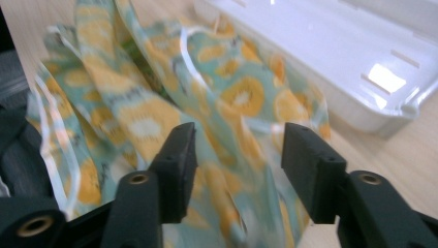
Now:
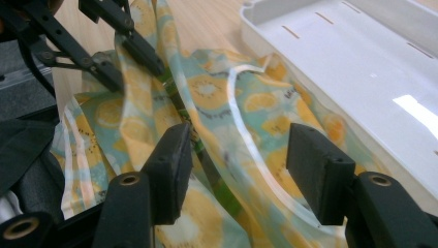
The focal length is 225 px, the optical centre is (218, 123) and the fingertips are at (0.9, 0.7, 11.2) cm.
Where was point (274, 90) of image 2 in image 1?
[221, 41]
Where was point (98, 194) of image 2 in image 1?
[73, 138]
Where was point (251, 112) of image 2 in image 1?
[204, 62]
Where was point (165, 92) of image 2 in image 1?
[128, 55]
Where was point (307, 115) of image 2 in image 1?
[250, 56]
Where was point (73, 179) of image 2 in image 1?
[50, 132]
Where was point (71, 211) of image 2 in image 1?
[51, 158]
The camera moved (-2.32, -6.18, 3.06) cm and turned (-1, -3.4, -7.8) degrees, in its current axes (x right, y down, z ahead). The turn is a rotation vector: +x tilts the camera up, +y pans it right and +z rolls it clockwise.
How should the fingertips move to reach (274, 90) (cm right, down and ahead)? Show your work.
Match in image 1: (221, 41)
Lens distortion: small
Without the rotation = (221, 41) rotated by (1, 3.4, 7.8) degrees = (246, 38)
Parallax in y = 38 − 90 = -52 px
Pixels from centre = 38 − 123 = -85 px
Depth = (focal length × move down − pixels from centre × move ahead) / parallax = (225 × (-6.18) − (-85) × 3.06) / (-52) = (-1390.5 − (-260.1)) / (-52) = -1130.4 / (-52) = 21.7 cm
Right of the camera = (x − centre x) × depth / focal length = (274 − 218) × 21.7 / 225 = 5.4 cm
Down from the camera = (y − centre y) × depth / focal length = (90 − 123) × 21.7 / 225 = -3.2 cm
From the fingertips = (right, down, depth) − fingertips = (5.4, -3.2, 21.7) − (0.9, 0.7, 11.2) = (4.5, -3.9, 10.5) cm
Would closing now pinch that exact spot? no
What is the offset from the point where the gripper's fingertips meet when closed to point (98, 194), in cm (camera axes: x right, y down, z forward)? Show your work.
Match in image 1: (73, 138)
Lens distortion: small
Without the rotation = (73, 138) rotated by (1, 3.4, 7.8) degrees = (91, 115)
Parallax in y = 115 − 194 = -79 px
Pixels from centre = 115 − 123 = -8 px
Depth = (focal length × move down − pixels from centre × move ahead) / parallax = (225 × (-6.18) − (-8) × 3.06) / (-79) = (-1390.5 − (-24.48)) / (-79) = -1366.02 / (-79) = 17.3 cm
Right of the camera = (x − centre x) × depth / focal length = (98 − 218) × 17.3 / 225 = -9.2 cm
Down from the camera = (y − centre y) × depth / focal length = (194 − 123) × 17.3 / 225 = 5.5 cm
From the fingertips = (right, down, depth) − fingertips = (-9.2, 5.5, 17.3) − (0.9, 0.7, 11.2) = (-10.1, 4.8, 6.1) cm
Would closing now pinch that exact spot? no
